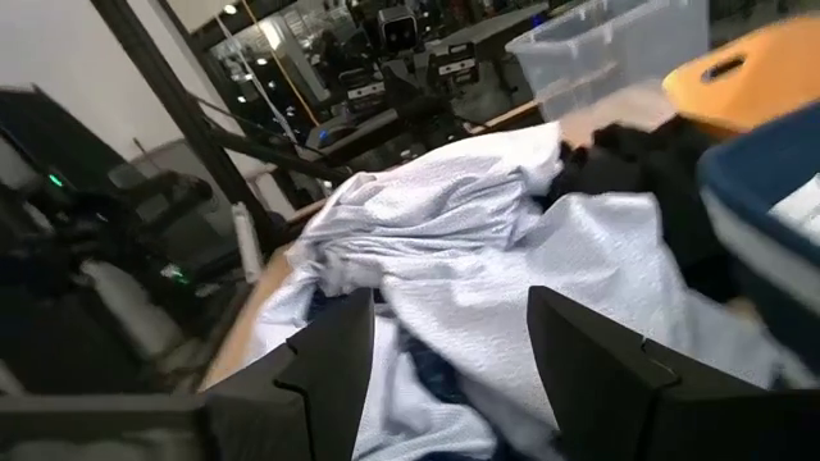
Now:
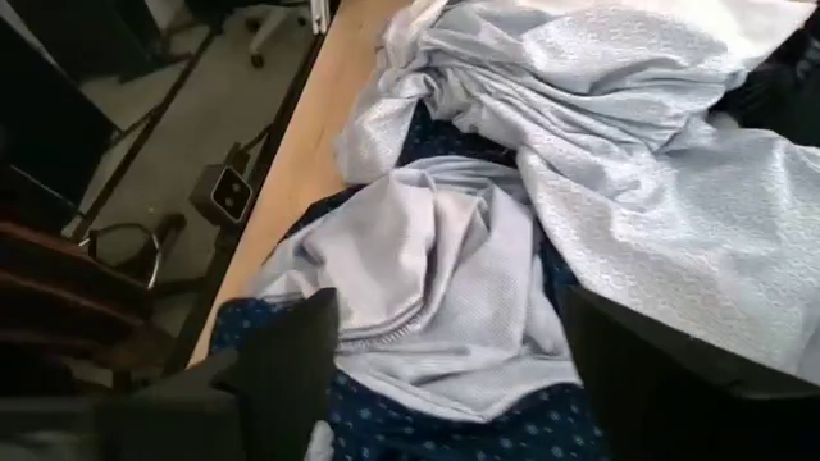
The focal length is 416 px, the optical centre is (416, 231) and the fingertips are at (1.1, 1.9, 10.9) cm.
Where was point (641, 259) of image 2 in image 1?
[493, 315]
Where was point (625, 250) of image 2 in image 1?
[476, 312]
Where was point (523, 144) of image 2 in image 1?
[383, 273]
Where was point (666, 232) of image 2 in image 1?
[510, 288]
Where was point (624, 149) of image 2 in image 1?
[474, 252]
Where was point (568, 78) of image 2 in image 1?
[406, 217]
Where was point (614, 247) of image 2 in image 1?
[466, 315]
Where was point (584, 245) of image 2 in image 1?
[445, 326]
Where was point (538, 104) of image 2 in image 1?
[391, 243]
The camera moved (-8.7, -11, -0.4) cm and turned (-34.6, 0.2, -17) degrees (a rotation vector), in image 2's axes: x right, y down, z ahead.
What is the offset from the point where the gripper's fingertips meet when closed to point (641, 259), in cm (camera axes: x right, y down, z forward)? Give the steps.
In image 1: (493, 315)
Lens distortion: small
Without the rotation = (493, 315) rotated by (34.6, -0.2, 17) degrees = (505, 78)
Shift in y = 78 - 259 = -181 px
Pixels from centre = 78 - 231 = -153 px
Depth = (focal length * move down - pixels from centre * move ahead) / shift = (416 * (-11) - (-153) * (-0.4)) / (-181) = (-4576 - 61.2) / (-181) = -4637.2 / (-181) = 25.6 cm
Right of the camera: about 14.0 cm
Down from the camera: about 1.8 cm
From the fingertips = (right, down, depth) - fingertips = (14.0, 1.8, 25.6) - (1.1, 1.9, 10.9) = (12.9, -0.1, 14.7) cm
Between the fingers? no
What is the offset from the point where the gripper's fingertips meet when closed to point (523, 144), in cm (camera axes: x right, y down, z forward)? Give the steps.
In image 1: (383, 273)
Lens distortion: small
Without the rotation = (383, 273) rotated by (34.6, -0.2, 17) degrees = (406, -8)
Shift in y = -8 - 144 = -152 px
Pixels from centre = -8 - 231 = -239 px
Depth = (focal length * move down - pixels from centre * move ahead) / shift = (416 * (-11) - (-239) * (-0.4)) / (-152) = (-4576 - 95.6) / (-152) = -4671.6 / (-152) = 30.7 cm
Right of the camera = (x - centre x) * depth / focal length = (523 - 416) * 30.7 / 416 = 7.9 cm
Down from the camera = (y - centre y) * depth / focal length = (144 - 231) * 30.7 / 416 = -6.4 cm
From the fingertips = (right, down, depth) - fingertips = (7.9, -6.4, 30.7) - (1.1, 1.9, 10.9) = (6.8, -8.3, 19.8) cm
Between the fingers? no
